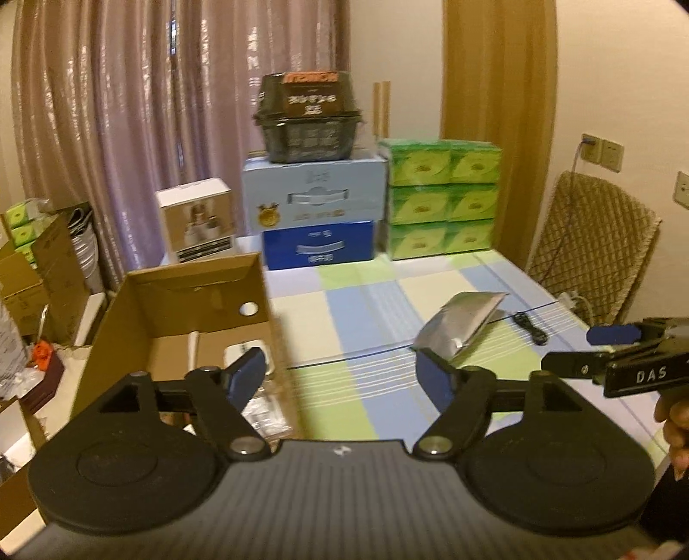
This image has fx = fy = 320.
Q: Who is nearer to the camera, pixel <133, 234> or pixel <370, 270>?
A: pixel <370, 270>
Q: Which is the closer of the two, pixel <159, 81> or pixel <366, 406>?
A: pixel <366, 406>
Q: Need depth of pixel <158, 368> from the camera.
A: 15.7 inches
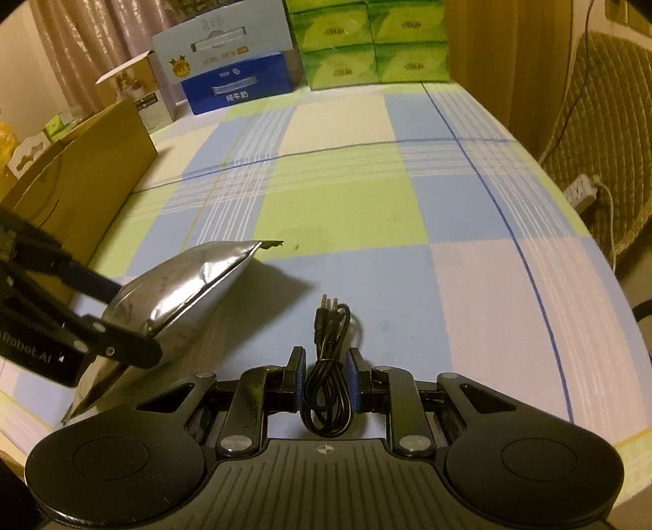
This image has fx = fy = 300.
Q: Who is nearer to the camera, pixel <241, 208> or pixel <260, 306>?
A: pixel <260, 306>
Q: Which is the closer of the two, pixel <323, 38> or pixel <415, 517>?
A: pixel <415, 517>
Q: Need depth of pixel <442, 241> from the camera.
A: 8.7 inches
